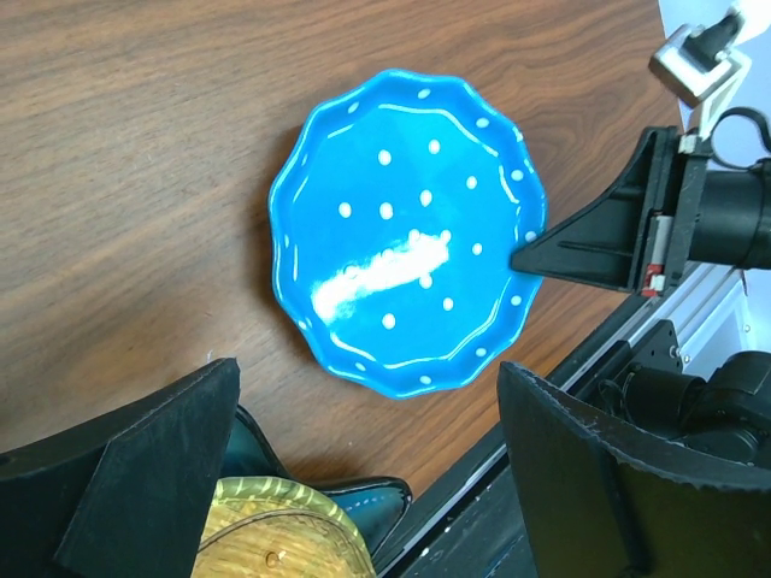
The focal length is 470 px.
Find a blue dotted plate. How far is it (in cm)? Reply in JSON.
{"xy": [407, 195], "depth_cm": 29.7}
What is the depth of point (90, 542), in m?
0.074
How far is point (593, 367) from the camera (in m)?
0.450
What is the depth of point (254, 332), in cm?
26.4
